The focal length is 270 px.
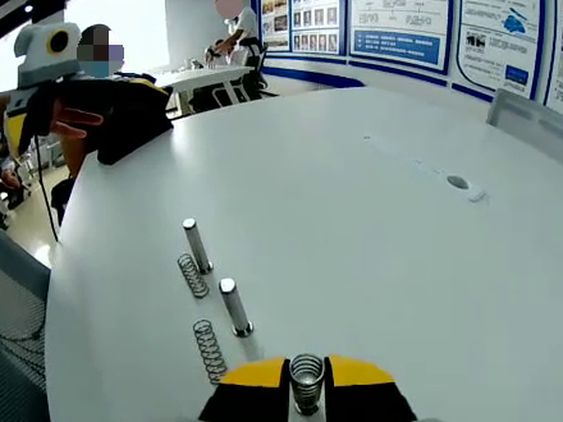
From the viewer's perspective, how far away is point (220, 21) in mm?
3589

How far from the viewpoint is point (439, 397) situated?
13.2 centimetres

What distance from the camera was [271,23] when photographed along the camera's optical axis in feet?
11.285

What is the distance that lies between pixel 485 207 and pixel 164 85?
87.95 inches

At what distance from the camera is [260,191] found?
36.7 cm

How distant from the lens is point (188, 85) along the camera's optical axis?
190.2 centimetres

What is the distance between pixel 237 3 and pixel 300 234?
2764 mm

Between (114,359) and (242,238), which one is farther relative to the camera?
(242,238)

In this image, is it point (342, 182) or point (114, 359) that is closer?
point (114, 359)

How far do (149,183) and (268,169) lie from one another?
0.205m

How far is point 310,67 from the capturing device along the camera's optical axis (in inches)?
122.96

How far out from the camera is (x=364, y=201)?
0.333 meters

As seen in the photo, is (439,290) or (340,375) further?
(439,290)

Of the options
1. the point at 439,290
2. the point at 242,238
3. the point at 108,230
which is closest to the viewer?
the point at 439,290

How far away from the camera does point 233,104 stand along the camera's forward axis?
7.006 feet

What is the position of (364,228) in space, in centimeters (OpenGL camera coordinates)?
(9.1, -1.9, -29.0)

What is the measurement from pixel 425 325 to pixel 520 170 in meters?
0.500

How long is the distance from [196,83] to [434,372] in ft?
7.399

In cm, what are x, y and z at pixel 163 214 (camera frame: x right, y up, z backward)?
(-16.0, -0.2, -34.1)

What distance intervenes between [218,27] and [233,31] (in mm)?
1902

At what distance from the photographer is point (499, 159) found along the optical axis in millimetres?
455

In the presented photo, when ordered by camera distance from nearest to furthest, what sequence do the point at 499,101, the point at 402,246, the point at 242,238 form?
the point at 402,246 < the point at 242,238 < the point at 499,101

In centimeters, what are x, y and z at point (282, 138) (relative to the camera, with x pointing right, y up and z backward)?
(0.0, 14.4, -52.5)
